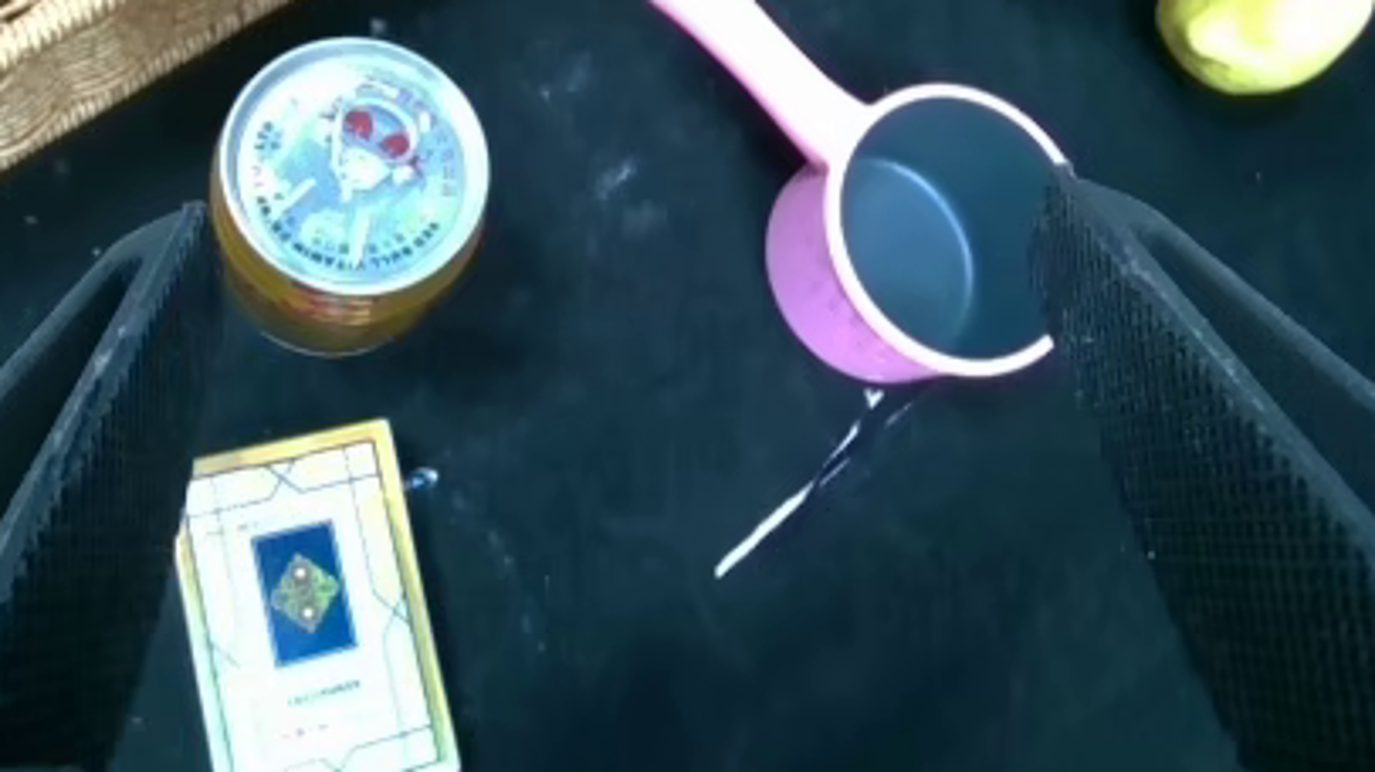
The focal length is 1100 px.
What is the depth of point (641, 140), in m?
0.355
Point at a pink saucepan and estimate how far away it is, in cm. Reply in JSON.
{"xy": [909, 211], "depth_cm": 36.9}
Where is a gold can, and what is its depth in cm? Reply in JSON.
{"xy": [350, 160], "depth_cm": 24.6}
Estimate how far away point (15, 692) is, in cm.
7.2
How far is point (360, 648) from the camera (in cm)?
29.3
